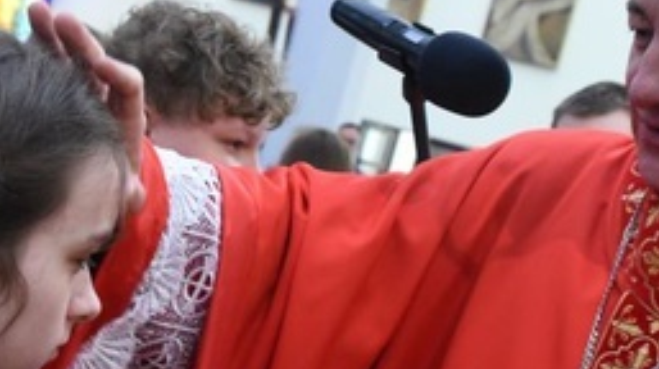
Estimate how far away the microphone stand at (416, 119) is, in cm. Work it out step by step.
Edges: (410, 74), (425, 162)
Physical size ~ 10.5 cm
Size in the image = sqrt((425 - 410)**2 + (162 - 74)**2) = 89 px
Focal length ~ 1600 px
Depth = focal length * physical size / size in the image = 1600 * 10.5 / 89 = 188.8 cm
